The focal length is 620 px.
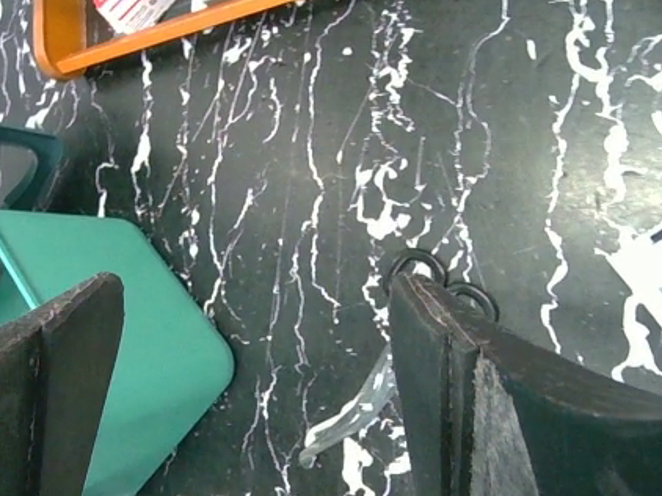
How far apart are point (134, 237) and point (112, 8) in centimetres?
15.5

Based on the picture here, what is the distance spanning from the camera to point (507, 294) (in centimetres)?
31.2

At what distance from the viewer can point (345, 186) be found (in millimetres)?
353

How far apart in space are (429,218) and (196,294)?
0.543 ft

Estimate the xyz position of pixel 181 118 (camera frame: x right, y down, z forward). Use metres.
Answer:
(-0.102, -0.088, 0.411)

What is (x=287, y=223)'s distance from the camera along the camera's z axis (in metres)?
0.372

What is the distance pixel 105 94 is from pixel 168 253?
0.441ft

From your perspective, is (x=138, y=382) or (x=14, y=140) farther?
(x=14, y=140)

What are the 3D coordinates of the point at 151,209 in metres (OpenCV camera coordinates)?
(-0.126, -0.027, 0.424)

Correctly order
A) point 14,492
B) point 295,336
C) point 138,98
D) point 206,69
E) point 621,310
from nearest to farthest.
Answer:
point 14,492
point 621,310
point 295,336
point 206,69
point 138,98

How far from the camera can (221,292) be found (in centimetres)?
39.5

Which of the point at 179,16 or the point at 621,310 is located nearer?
the point at 621,310

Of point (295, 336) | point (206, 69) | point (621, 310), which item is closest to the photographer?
point (621, 310)

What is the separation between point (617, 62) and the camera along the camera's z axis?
288 mm

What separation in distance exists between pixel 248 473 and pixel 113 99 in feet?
0.911

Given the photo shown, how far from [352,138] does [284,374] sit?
145 mm

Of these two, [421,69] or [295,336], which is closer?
[421,69]

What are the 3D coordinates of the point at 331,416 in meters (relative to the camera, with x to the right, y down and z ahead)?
(0.000, 0.096, 0.358)

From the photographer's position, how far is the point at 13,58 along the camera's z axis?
1.640ft

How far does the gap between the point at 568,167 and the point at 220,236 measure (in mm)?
211

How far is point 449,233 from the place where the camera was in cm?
32.6

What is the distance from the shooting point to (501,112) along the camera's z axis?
31.3cm

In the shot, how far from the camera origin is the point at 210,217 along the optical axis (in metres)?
0.399
